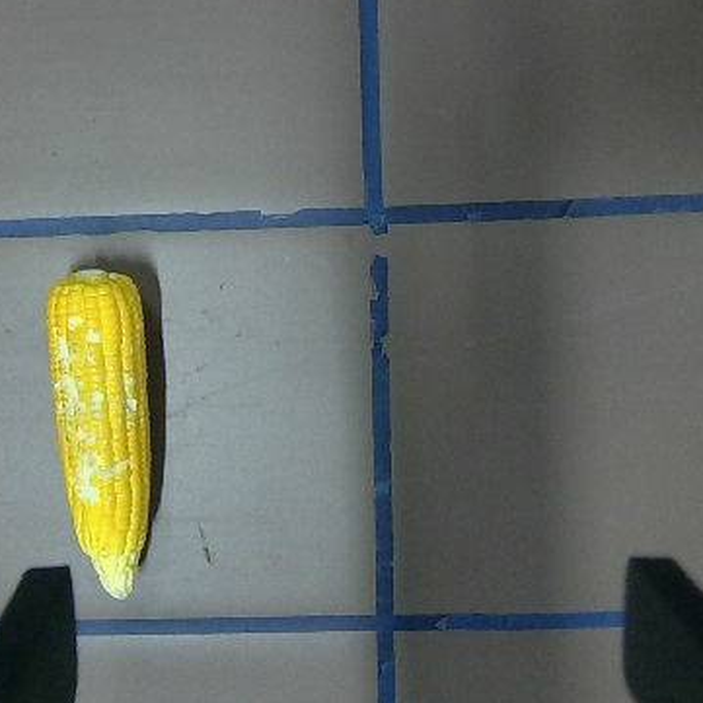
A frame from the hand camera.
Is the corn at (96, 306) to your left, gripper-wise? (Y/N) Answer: Y.
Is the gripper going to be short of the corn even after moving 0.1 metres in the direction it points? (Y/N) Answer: Y.
